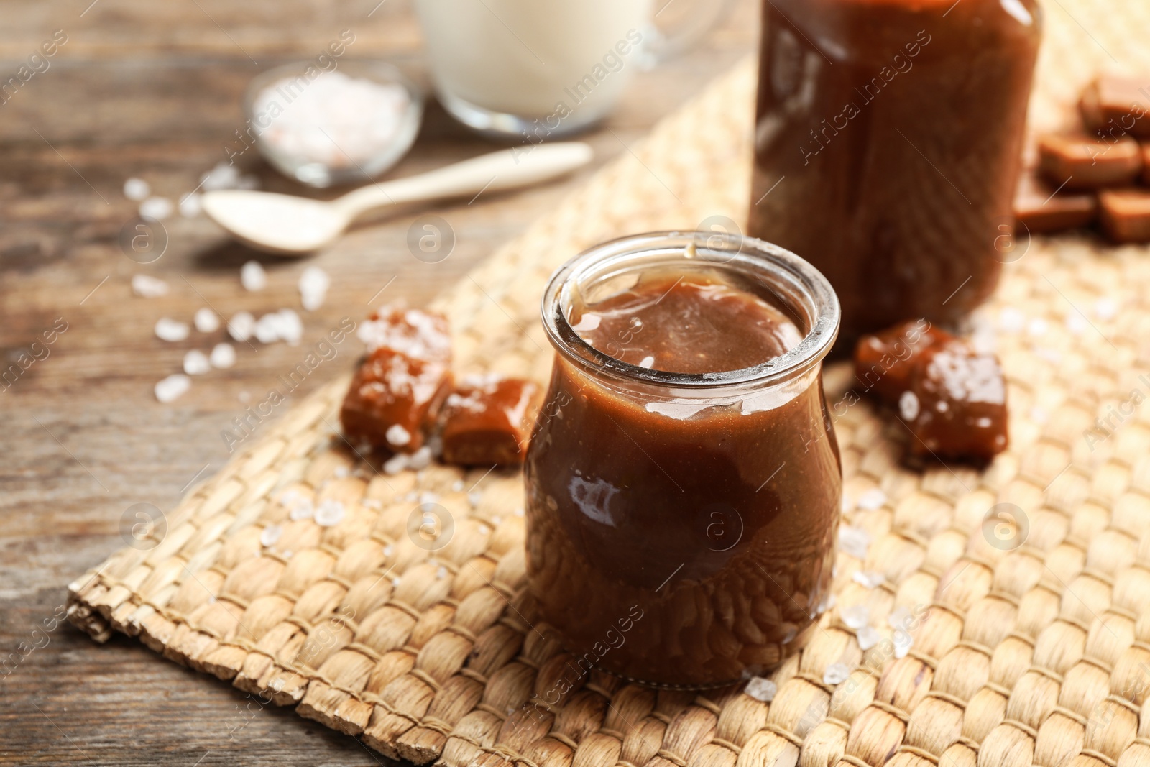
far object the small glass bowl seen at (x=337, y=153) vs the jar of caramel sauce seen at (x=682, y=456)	The small glass bowl
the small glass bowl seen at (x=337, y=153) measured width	2.2 in
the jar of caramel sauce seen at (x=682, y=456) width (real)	2.7 in
